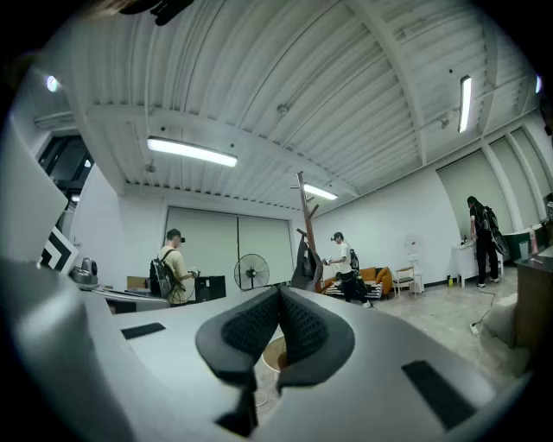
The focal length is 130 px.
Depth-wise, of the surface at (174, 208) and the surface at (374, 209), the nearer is the surface at (174, 208).
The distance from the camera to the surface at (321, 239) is 540 cm.
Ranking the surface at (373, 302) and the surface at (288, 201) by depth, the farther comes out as the surface at (288, 201).
